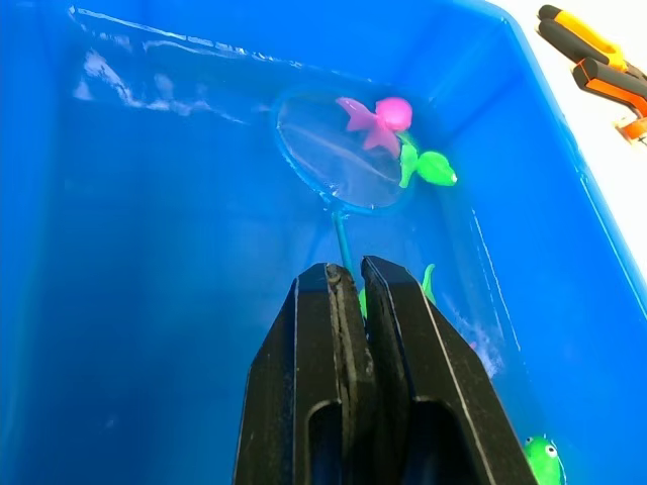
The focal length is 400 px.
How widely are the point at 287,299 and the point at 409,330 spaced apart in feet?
0.075

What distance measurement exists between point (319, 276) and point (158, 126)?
0.406 feet

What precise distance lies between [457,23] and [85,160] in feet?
0.605

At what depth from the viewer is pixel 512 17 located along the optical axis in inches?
7.98

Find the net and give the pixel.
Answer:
(339,152)

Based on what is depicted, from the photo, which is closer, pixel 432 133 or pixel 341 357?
pixel 341 357

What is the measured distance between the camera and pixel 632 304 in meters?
0.152

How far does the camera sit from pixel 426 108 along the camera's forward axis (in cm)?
23.9

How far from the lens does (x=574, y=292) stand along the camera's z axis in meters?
0.171

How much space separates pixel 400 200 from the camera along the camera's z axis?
0.202 m

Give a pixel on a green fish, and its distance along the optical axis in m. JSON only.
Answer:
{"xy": [430, 167], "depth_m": 0.214}

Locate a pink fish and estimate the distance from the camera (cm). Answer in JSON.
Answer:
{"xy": [376, 115], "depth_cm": 21.9}

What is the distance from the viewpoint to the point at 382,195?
0.638 feet

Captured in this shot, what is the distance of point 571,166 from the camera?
17.5 centimetres

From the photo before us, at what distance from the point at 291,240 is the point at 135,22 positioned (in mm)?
120

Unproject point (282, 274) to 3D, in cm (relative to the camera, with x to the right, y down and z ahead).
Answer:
(-1.7, 1.4, 16.0)

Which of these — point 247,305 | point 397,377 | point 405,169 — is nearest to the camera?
point 397,377

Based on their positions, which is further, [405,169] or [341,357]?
[405,169]

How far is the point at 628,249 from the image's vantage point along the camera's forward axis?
0.159m

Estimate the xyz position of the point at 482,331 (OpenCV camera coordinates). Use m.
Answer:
(0.077, 0.046, 0.195)
